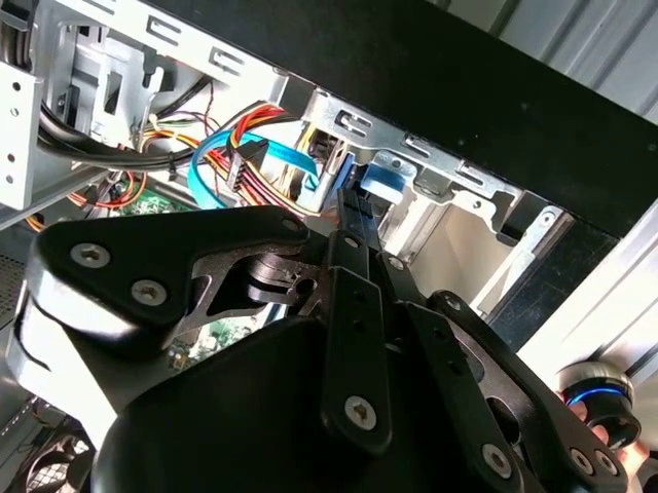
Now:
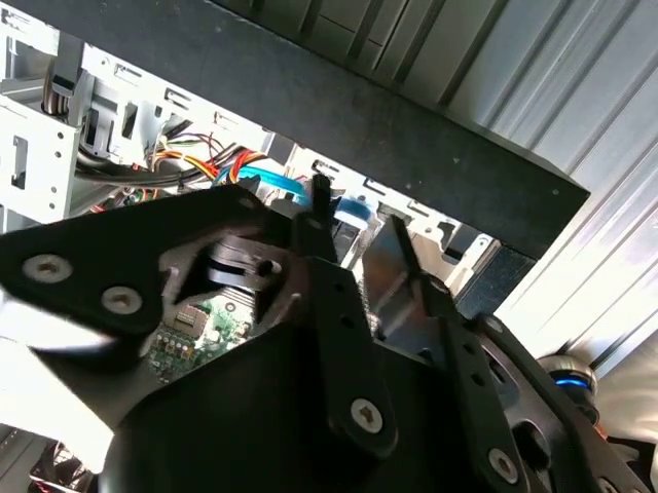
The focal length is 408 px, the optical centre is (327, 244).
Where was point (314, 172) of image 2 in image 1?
[337, 126]
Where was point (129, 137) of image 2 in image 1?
[112, 112]
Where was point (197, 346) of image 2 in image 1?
[192, 354]
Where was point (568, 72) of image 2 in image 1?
[612, 38]
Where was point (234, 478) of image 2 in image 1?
on the gripper
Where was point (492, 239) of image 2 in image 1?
[562, 213]
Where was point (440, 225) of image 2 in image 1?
[496, 196]
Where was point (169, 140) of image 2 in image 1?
[159, 119]
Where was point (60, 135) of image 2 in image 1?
[16, 85]
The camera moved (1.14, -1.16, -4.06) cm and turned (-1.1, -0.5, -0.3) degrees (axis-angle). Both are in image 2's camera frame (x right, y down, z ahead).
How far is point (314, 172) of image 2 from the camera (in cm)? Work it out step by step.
In image 1: (337, 126)
Lens distortion: small
Without the rotation = (337, 126) rotated by (1.1, 0.5, 0.3) degrees = (341, 117)
Parallax in y = 117 − 172 = -55 px
Pixels from centre = 117 − 244 = -127 px
Depth = (focal length × move down − pixels from centre × move ahead) ÷ parallax = (408 × (-1.16) − (-127) × (-4.06)) ÷ (-55) = (-473.28 − 515.62) ÷ (-55) = -988.9 ÷ (-55) = 18.0 cm
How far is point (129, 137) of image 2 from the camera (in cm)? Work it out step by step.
In image 1: (112, 112)
Lens distortion: small
Without the rotation = (112, 112) rotated by (1.1, 0.5, 0.3) degrees = (116, 103)
Parallax in y = 103 − 137 = -34 px
Pixels from centre = 103 − 244 = -141 px
Depth = (focal length × move down − pixels from centre × move ahead) ÷ parallax = (408 × (-1.16) − (-141) × (-4.06)) ÷ (-34) = (-473.28 − 572.46) ÷ (-34) = -1045.74 ÷ (-34) = 30.8 cm
